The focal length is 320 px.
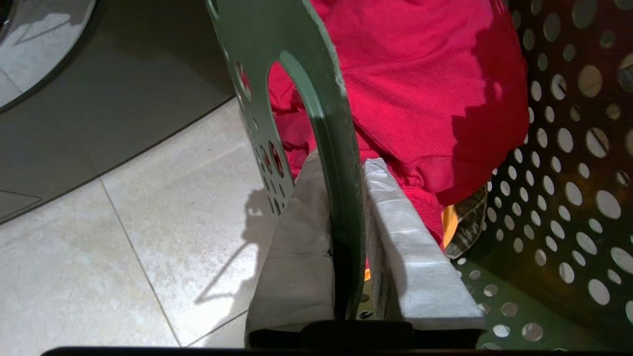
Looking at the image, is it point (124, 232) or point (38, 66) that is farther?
point (124, 232)

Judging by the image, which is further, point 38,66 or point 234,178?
point 234,178

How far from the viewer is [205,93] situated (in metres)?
0.685

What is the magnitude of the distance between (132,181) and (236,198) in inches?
8.76

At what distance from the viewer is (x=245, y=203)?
2.318 ft

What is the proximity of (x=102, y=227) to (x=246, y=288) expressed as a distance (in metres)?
0.323

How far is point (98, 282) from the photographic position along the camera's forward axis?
2.095 ft

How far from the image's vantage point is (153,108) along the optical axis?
618mm

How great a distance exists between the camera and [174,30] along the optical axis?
20.38 inches

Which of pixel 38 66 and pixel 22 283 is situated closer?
pixel 38 66

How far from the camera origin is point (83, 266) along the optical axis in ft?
2.101

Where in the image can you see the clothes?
(410, 84)

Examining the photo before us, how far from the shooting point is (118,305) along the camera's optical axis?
2.086ft

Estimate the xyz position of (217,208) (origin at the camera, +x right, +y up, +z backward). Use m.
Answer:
(-0.216, -0.061, -0.697)

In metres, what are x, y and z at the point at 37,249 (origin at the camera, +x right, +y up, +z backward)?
(-0.557, -0.139, -0.636)

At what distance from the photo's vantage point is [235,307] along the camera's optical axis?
0.660m

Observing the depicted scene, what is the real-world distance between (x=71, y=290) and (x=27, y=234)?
0.476 feet

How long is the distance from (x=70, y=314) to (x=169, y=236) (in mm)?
230
